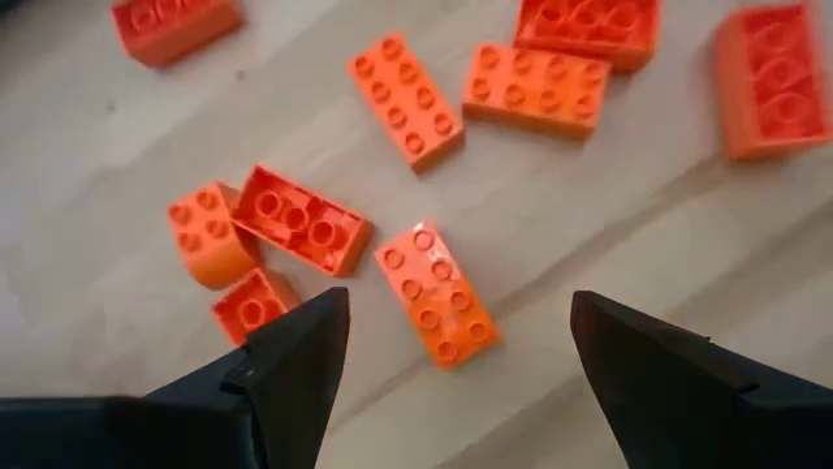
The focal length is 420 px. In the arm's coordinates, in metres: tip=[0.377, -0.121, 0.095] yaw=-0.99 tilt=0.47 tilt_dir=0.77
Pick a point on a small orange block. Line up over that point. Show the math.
Small orange block: pixel (456, 326)
Where the gripper would land: (460, 300)
Offset right in the picture ≈ -0.002 m
Offset up in the picture ≈ -0.012 m
Picture right, in the arm's axes = (cos(yaw), sin(yaw)) = (cos(-0.99), sin(-0.99)) = (0.549, -0.836)
Picture up, in the arm's axes = (-sin(yaw), cos(yaw)) = (0.836, 0.549)
Move = offset right × picture right + offset up × picture up = -0.002 × (0.549, -0.836) + (-0.012) × (0.836, 0.549) = (-0.011, -0.005) m
Goal = tip + move = (0.377, -0.121) + (-0.011, -0.005) = (0.366, -0.126) m
Length of the move = √((-0.011)² + (-0.005)²) = 0.012 m
Lined up before moving (within 0.02 m)? 0.012 < 0.02, so yes
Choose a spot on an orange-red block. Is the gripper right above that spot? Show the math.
Orange-red block: pixel (165, 28)
Where the gripper would land: (460, 300)
Offset right in the picture ≈ -0.159 m
Offset up in the picture ≈ 0.148 m
Picture right, in the arm's axes = (cos(yaw), sin(yaw)) = (cos(-0.99), sin(-0.99)) = (0.549, -0.836)
Picture up, in the arm's axes = (-sin(yaw), cos(yaw)) = (0.836, 0.549)
Move = offset right × picture right + offset up × picture up = -0.159 × (0.549, -0.836) + 0.148 × (0.836, 0.549) = (0.036, 0.214) m
Goal = tip + move = (0.377, -0.121) + (0.036, 0.214) = (0.413, 0.093) m
Length of the move = √(0.036² + 0.214²) = 0.217 m
Lined up (within 0.02 m)? 0.217 ≥ 0.02, so no
